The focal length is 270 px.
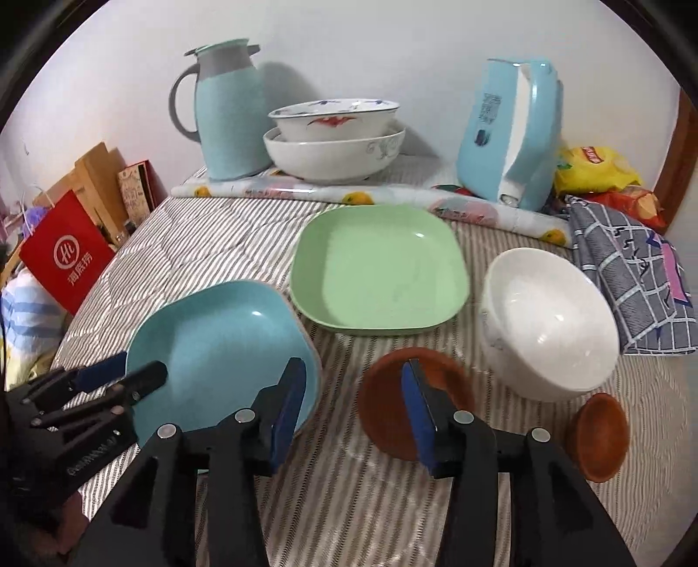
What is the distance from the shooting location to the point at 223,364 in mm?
188

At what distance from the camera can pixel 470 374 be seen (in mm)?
183

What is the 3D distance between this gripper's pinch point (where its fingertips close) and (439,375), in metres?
0.067

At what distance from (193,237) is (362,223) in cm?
21.9

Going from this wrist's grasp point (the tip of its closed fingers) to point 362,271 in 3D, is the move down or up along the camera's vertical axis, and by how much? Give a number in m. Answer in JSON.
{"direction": "up", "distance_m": 0.061}

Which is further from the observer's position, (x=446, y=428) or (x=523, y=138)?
(x=523, y=138)

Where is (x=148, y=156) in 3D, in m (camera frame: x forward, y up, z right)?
(0.506, 0.393, -0.575)

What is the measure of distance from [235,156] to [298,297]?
0.302m

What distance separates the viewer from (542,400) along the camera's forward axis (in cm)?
13.5

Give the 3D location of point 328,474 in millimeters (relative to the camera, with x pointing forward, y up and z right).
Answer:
(145, -114, -17)

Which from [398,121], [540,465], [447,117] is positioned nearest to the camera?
[540,465]

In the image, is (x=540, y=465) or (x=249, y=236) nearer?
(x=540, y=465)

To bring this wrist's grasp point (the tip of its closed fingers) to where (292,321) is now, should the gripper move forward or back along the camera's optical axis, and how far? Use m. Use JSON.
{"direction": "forward", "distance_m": 0.052}

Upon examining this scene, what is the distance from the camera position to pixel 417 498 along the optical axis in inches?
5.22

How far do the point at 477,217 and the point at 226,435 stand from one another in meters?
0.304

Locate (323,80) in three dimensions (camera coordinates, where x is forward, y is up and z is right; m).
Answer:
(0.344, 0.366, -0.052)

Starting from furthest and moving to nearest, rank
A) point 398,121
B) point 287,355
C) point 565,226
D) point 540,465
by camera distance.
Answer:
point 398,121 > point 565,226 > point 287,355 > point 540,465

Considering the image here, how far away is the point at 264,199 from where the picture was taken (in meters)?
0.334

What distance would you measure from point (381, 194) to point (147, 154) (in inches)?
27.60

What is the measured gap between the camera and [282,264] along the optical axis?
10.17 inches

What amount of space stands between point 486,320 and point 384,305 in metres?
0.093

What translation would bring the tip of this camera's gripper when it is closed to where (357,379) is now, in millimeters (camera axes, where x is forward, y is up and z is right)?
(58, -22, 1)

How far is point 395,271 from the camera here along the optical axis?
24.7 centimetres

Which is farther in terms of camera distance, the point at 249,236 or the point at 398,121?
the point at 398,121

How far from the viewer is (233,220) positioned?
314 mm

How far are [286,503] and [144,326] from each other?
17.2 centimetres

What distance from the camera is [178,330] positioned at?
19.5cm
